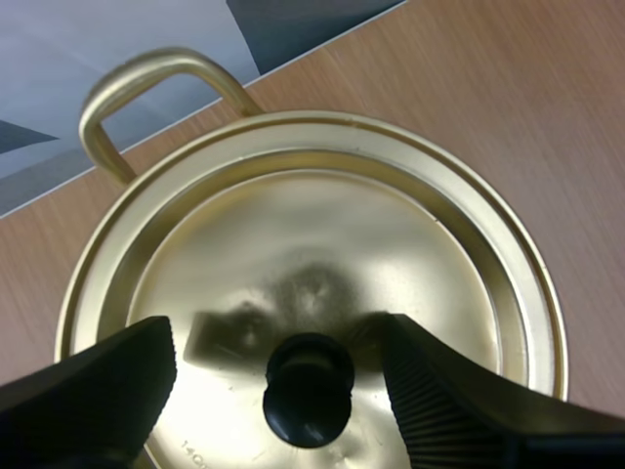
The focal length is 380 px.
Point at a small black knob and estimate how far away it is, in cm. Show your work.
Location: (307, 403)
Edges: (267, 386), (350, 394)
Size in pixels = √((350 - 267)² + (394 - 386)²) = 83 px
Physical size ≈ 2.4 cm
Depth = focal length · physical size / size in pixels = 380 · 2.4 / 83 = 11.0 cm
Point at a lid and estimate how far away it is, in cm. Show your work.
Location: (287, 225)
Edges: (69, 288), (551, 286)
Size in pixels = √((551 - 69)² + (288 - 286)²) = 482 px
Physical size ≈ 16.9 cm
Depth = focal length · physical size / size in pixels = 380 · 16.9 / 482 = 13.3 cm
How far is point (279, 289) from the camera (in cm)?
14.0
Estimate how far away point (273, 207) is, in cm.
14.2
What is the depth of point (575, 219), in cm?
19.7
